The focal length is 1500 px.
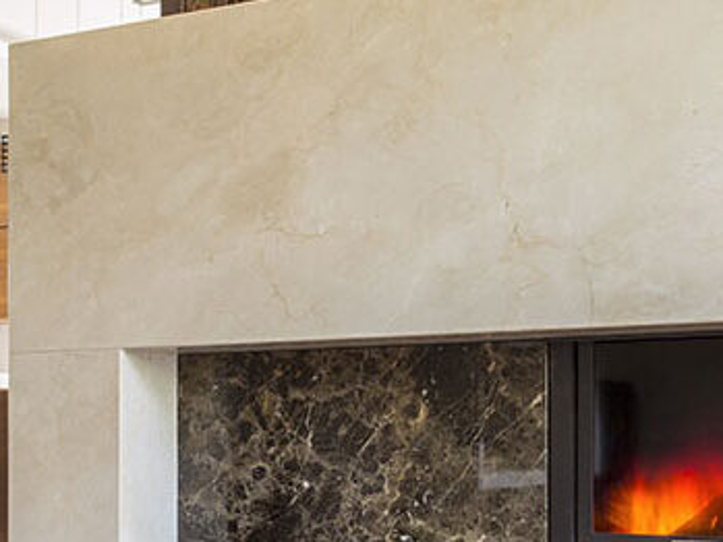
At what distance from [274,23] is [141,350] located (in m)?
0.76

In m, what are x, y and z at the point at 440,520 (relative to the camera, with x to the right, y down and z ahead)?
(0.16, 0.51, 3.05)

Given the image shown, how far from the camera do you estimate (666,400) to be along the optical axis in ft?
9.71

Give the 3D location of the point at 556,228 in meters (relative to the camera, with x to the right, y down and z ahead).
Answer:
(0.36, -0.08, 2.83)

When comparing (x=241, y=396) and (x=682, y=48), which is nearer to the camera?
(x=682, y=48)

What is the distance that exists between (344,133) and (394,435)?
2.07 feet

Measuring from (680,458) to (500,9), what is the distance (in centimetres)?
93

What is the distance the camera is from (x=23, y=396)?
3320 millimetres

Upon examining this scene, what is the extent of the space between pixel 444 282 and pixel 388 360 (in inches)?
12.1

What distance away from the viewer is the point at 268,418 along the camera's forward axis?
10.7ft

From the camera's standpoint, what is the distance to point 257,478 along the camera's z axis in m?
3.27

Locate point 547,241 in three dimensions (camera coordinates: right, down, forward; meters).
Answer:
(0.34, -0.05, 2.83)

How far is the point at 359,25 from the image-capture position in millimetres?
3047

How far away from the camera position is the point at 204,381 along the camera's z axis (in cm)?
335

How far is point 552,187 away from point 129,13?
13.1ft

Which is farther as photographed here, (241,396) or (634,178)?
(241,396)

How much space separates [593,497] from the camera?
2.94 meters

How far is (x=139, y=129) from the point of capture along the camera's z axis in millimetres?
3247

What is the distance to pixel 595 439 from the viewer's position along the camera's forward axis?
295cm

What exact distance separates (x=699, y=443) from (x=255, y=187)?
1.02 meters
